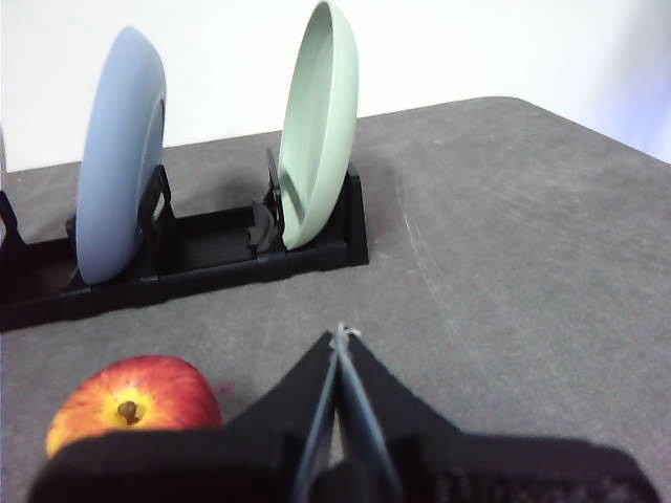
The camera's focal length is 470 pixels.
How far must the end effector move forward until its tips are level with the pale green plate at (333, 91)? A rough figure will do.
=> 20 cm
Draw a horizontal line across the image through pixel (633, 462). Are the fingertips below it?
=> no
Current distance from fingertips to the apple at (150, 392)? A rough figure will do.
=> 12 cm
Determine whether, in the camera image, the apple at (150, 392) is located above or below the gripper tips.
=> below
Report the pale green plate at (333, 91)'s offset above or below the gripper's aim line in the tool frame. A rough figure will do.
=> up by 6 cm
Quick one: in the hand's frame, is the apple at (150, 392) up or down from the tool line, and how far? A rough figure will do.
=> down by 6 cm
